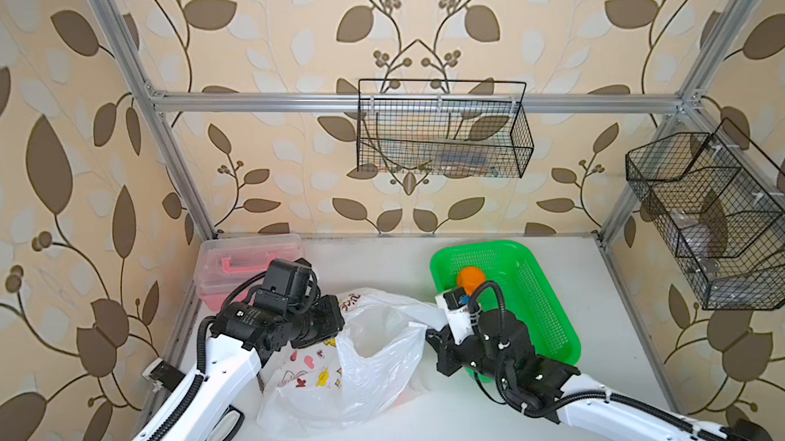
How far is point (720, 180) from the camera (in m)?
0.808
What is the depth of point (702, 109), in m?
0.900
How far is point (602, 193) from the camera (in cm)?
114.7
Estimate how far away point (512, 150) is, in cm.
95.6
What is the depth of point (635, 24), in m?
0.831
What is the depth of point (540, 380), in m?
0.598
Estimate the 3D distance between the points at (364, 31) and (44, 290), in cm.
75.2
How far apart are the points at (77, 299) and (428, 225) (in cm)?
87.1
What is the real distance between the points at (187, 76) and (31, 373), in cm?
66.7
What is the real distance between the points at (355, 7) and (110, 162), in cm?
58.3
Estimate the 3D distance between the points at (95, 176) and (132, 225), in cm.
14.2
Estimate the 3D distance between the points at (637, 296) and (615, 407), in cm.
75.4
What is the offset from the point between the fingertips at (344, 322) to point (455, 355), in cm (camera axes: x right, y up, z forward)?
19.6, -4.8, -7.8
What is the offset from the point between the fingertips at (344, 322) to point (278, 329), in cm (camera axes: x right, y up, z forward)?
-6.5, 1.6, -24.1
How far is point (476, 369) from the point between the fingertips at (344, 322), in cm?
25.8
